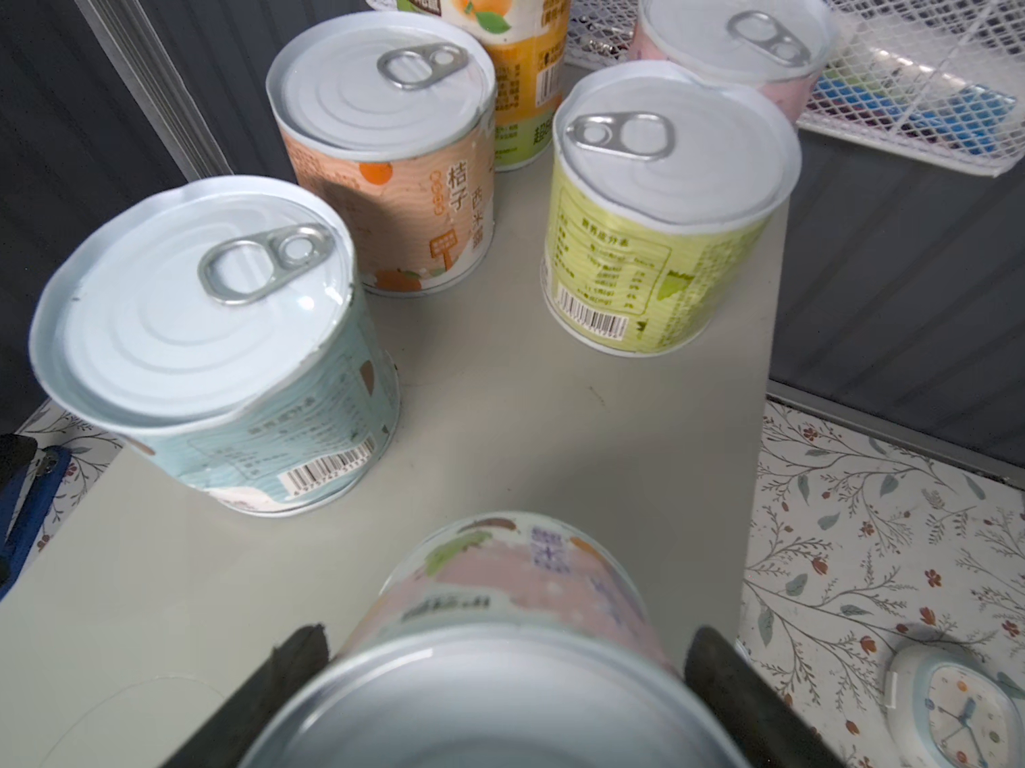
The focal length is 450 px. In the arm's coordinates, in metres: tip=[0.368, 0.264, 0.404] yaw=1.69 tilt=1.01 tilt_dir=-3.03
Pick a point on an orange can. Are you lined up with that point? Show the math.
Orange can: at (380, 92)
Where the gripper would land, going straight down: (500, 662)
Gap right in the picture ≈ -0.041 m
Gap up in the picture ≈ 0.154 m
Picture right, in the arm's axes = (cos(yaw), sin(yaw)) = (cos(1.69), sin(1.69)) = (-0.119, 0.993)
Picture up, in the arm's axes = (-sin(yaw), cos(yaw)) = (-0.993, -0.119)
Move = gap right · picture right + gap up · picture up = -0.041 · (-0.119, 0.993) + 0.154 · (-0.993, -0.119) = (-0.148, -0.059) m
Target = tip + move = (0.368, 0.264) + (-0.148, -0.059) = (0.220, 0.205) m
Length of the move = √((-0.148)² + (-0.059)²) = 0.159 m
Lined up (within 0.02 m)? 0.159 ≥ 0.02, so no
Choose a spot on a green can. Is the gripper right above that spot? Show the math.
Green can: at (668, 188)
Where the gripper would land, going straight down: (500, 662)
Gap right in the picture ≈ 0.049 m
Gap up in the picture ≈ 0.112 m
Picture right, in the arm's axes = (cos(yaw), sin(yaw)) = (cos(1.69), sin(1.69)) = (-0.119, 0.993)
Picture up, in the arm's axes = (-sin(yaw), cos(yaw)) = (-0.993, -0.119)
Move = gap right · picture right + gap up · picture up = 0.049 · (-0.119, 0.993) + 0.112 · (-0.993, -0.119) = (-0.117, 0.035) m
Target = tip + move = (0.368, 0.264) + (-0.117, 0.035) = (0.251, 0.299) m
Length of the move = √((-0.117)² + 0.035²) = 0.122 m
Lined up (within 0.02 m)? 0.122 ≥ 0.02, so no
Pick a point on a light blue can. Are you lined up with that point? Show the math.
Light blue can: at (198, 336)
Where the gripper would land, going straight down: (500, 662)
Gap right in the picture ≈ -0.072 m
Gap up in the picture ≈ 0.062 m
Picture right, in the arm's axes = (cos(yaw), sin(yaw)) = (cos(1.69), sin(1.69)) = (-0.119, 0.993)
Picture up, in the arm's axes = (-sin(yaw), cos(yaw)) = (-0.993, -0.119)
Move = gap right · picture right + gap up · picture up = -0.072 · (-0.119, 0.993) + 0.062 · (-0.993, -0.119) = (-0.053, -0.079) m
Target = tip + move = (0.368, 0.264) + (-0.053, -0.079) = (0.315, 0.185) m
Length of the move = √((-0.053)² + (-0.079)²) = 0.095 m
Lined up (within 0.02 m)? 0.095 ≥ 0.02, so no
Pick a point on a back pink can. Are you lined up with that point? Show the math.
Back pink can: at (745, 43)
Where the gripper would land, going straight down: (500, 662)
Gap right in the picture ≈ 0.090 m
Gap up in the picture ≈ 0.185 m
Picture right, in the arm's axes = (cos(yaw), sin(yaw)) = (cos(1.69), sin(1.69)) = (-0.119, 0.993)
Picture up, in the arm's axes = (-sin(yaw), cos(yaw)) = (-0.993, -0.119)
Move = gap right · picture right + gap up · picture up = 0.090 · (-0.119, 0.993) + 0.185 · (-0.993, -0.119) = (-0.194, 0.067) m
Target = tip + move = (0.368, 0.264) + (-0.194, 0.067) = (0.174, 0.331) m
Length of the move = √((-0.194)² + 0.067²) = 0.205 m
Lined up (within 0.02 m)? 0.205 ≥ 0.02, so no
